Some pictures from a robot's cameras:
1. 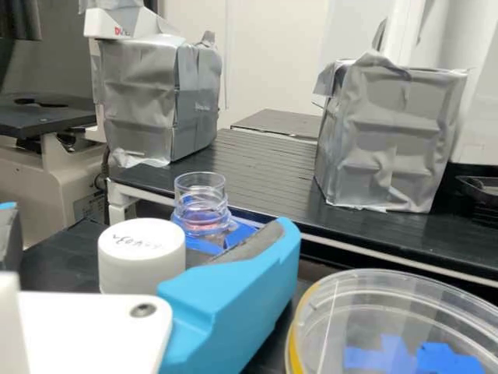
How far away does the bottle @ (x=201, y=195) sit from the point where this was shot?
About 220 mm.

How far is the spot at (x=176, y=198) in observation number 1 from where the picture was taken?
About 221 mm.

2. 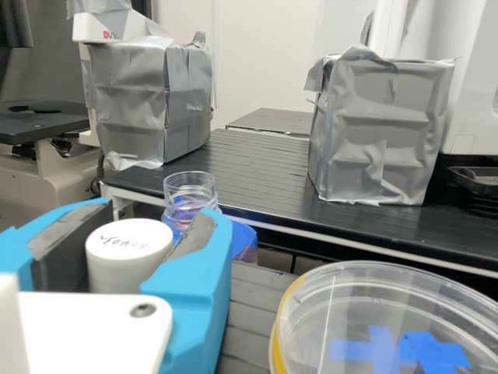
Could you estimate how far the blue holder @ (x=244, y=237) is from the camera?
About 245 mm.

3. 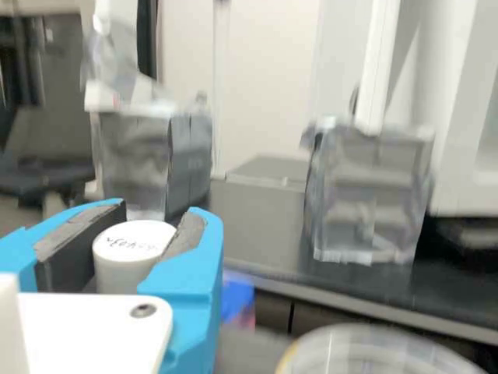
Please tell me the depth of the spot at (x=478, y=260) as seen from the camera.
About 282 mm.

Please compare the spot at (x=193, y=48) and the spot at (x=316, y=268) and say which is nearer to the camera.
The spot at (x=316, y=268).

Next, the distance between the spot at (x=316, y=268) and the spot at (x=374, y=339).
About 113 mm.

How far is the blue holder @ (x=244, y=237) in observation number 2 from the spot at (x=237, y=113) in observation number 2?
About 943 mm.

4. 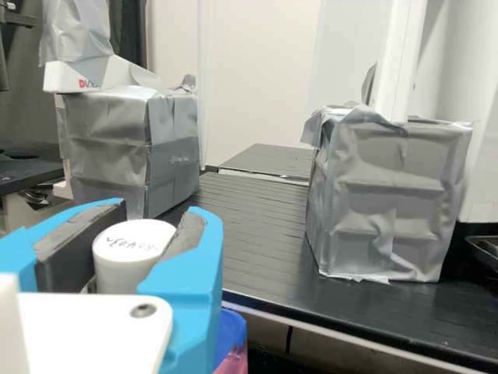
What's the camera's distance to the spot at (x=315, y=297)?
About 224 mm.

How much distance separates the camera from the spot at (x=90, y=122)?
About 302 mm.

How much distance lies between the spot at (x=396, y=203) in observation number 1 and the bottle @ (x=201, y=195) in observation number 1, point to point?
About 167 mm.

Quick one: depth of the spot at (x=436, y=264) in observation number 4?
About 245 mm.

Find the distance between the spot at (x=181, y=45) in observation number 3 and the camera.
About 1178 mm.

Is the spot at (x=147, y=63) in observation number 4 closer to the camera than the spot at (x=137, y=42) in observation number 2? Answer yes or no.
No.

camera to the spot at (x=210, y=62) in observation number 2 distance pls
About 401 mm.

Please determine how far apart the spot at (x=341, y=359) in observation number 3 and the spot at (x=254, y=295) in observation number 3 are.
About 113 mm.

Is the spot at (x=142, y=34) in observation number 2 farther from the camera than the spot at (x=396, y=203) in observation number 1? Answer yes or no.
Yes.

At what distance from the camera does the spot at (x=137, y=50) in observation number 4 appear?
About 1085 mm.

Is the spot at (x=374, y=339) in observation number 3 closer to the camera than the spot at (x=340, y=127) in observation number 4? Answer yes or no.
Yes.

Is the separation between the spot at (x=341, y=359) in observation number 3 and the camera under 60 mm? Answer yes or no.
No.

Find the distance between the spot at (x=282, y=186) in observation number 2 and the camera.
About 315 mm.

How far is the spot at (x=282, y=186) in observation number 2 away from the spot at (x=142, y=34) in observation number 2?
About 230 mm.

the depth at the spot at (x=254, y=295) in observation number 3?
About 263 mm.

